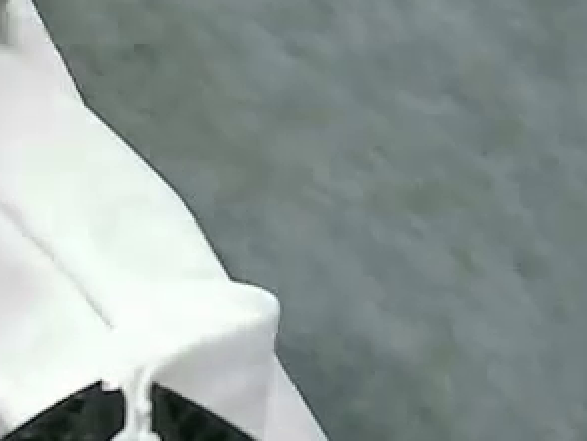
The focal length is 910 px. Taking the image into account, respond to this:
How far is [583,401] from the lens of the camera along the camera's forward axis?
0.813 feet

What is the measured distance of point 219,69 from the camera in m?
0.254

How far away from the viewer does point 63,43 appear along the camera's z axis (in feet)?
0.807

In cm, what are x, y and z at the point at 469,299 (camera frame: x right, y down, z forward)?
(4.7, 2.1, 25.0)

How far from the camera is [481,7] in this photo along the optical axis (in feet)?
0.901

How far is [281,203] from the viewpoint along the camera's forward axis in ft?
0.815

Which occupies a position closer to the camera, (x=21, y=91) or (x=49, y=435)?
(x=49, y=435)

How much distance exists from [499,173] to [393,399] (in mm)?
71

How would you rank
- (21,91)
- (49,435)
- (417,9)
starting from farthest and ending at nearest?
(417,9)
(21,91)
(49,435)

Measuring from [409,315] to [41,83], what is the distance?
113mm

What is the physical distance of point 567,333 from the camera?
0.252m

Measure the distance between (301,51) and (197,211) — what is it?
2.19 inches

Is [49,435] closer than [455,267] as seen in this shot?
Yes

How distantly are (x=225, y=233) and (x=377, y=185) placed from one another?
0.045m

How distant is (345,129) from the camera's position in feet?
0.844

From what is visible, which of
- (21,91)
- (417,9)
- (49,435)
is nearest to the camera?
(49,435)

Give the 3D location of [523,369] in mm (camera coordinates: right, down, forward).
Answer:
(61, 40, 247)

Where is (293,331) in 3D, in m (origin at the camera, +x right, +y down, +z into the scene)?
(0.000, 0.029, 0.239)

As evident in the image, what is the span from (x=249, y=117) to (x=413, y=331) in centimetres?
7.3

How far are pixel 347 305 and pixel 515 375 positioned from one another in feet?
0.158

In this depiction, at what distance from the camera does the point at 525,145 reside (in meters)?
0.265

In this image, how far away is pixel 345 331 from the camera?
9.53 inches
